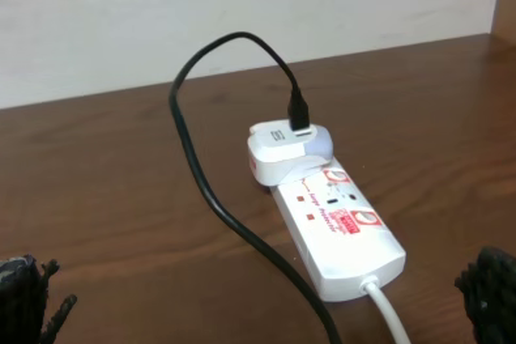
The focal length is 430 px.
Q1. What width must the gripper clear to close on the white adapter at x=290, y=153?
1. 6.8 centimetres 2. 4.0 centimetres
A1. 1

